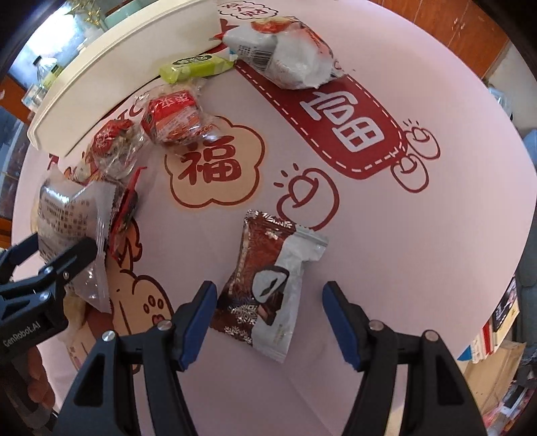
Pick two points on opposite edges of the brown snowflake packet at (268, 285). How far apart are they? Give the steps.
Actual span: about 3.9 cm
Edges: (233, 272), (299, 297)
Apparent span = sqrt((299 - 233)^2 + (297 - 272)^2) = 71 px
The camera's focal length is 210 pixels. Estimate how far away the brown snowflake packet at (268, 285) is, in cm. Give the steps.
Depth = focal length * actual span / apparent span = 210 * 3.9 / 71 = 11.5 cm
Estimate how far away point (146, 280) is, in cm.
13.1
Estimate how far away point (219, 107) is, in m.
0.156
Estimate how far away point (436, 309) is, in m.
0.110
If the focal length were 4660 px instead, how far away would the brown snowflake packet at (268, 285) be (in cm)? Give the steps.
Depth = focal length * actual span / apparent span = 4660 * 3.9 / 71 = 256.0 cm
